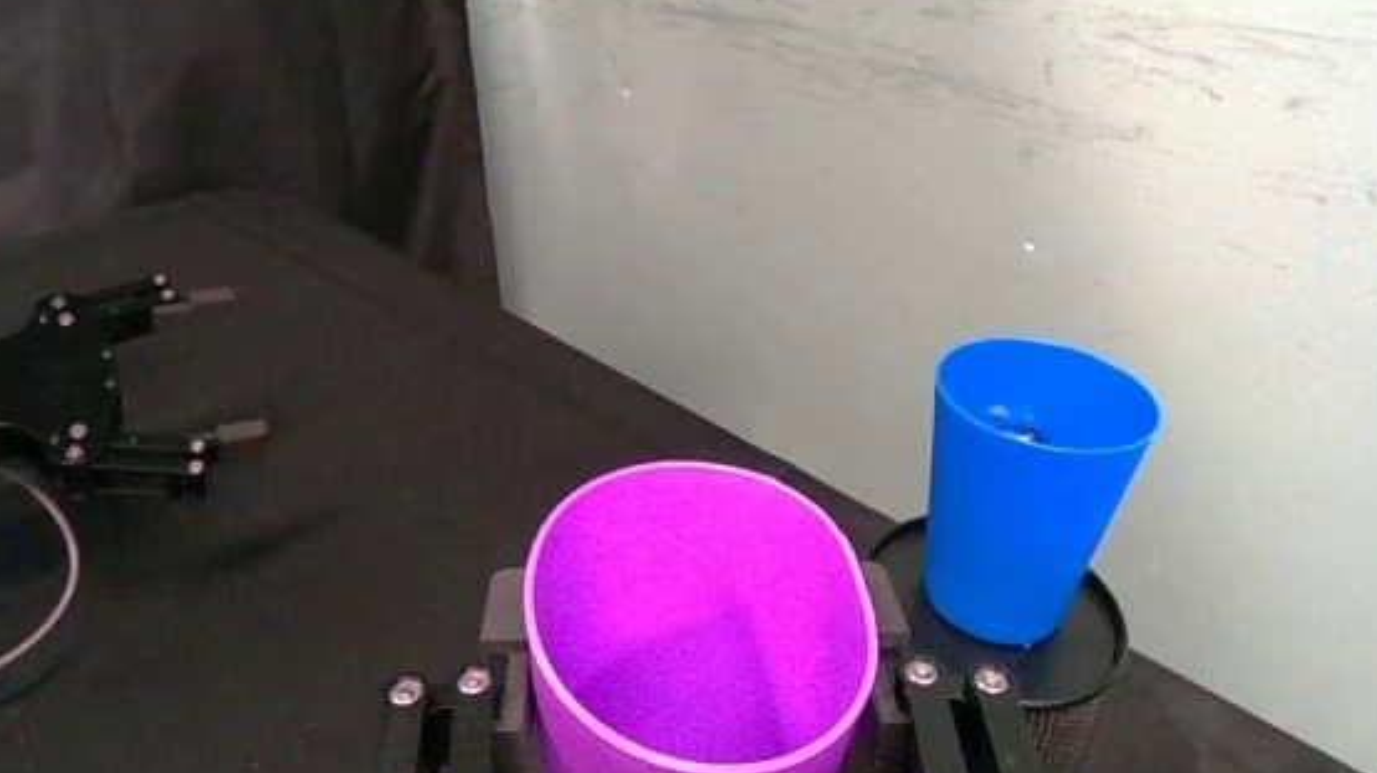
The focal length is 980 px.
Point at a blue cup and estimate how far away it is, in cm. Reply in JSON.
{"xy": [1045, 515], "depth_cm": 27.6}
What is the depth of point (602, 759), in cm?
12.4
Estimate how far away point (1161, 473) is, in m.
0.708
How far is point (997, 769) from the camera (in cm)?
12.5
